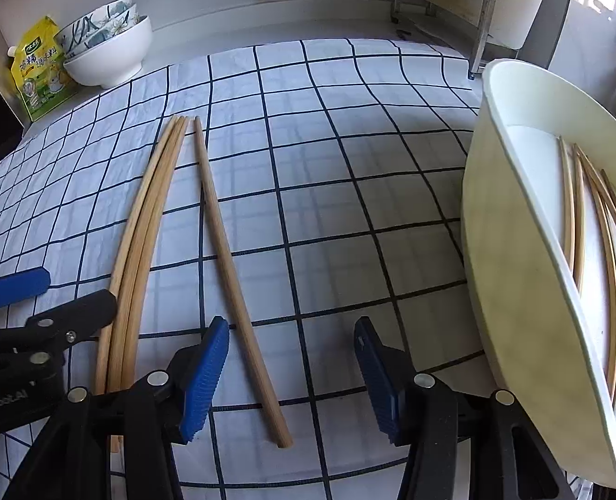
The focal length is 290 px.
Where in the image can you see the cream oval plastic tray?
(516, 277)

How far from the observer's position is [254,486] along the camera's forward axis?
0.091m

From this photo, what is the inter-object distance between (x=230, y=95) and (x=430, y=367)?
0.254m

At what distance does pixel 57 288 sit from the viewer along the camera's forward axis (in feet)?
0.452

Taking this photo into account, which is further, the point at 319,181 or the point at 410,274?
the point at 319,181

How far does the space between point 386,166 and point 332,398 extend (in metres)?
0.140

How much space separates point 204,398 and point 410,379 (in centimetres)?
6.5

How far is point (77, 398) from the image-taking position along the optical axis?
2.10 inches

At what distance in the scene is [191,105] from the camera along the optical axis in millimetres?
220

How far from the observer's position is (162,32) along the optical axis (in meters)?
0.302

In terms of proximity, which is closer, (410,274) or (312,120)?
(410,274)

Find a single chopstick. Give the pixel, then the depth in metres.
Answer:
(234,286), 0.137 metres

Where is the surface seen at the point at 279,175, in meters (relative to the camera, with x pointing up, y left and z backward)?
(0.047, 0.017, -0.173)

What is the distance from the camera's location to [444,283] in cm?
13.6

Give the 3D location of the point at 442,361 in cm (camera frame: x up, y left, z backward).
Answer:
(-5.2, -6.5, -11.7)

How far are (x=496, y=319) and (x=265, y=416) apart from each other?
0.105 metres

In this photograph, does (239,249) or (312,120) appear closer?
(239,249)

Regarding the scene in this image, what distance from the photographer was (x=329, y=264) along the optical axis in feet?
0.472

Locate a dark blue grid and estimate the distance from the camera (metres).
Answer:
[382, 202], 0.162 metres

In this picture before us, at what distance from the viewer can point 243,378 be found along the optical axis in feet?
0.384
